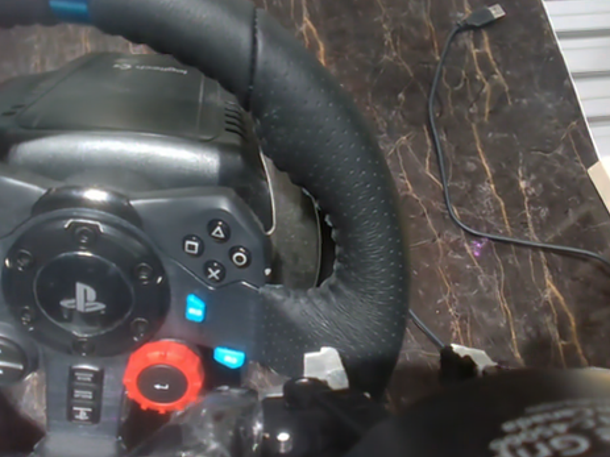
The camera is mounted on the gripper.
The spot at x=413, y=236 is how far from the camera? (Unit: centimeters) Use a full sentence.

From where the picture was taken, the spot at x=413, y=236 is about 45.7 cm away.

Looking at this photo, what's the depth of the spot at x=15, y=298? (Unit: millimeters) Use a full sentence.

Along the camera's viewing axis, the spot at x=15, y=298 is 253 mm out.

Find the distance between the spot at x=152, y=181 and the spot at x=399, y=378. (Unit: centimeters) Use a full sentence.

The Euclidean distance from the spot at x=152, y=181 to the spot at x=399, y=378 measures 22.8 cm.

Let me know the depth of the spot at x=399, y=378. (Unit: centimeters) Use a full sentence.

The camera sees the spot at x=399, y=378 at a depth of 41.6 cm.

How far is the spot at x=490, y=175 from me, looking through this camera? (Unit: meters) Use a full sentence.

The spot at x=490, y=175 sits 0.484 m from the camera.

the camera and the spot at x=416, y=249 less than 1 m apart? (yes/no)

Yes

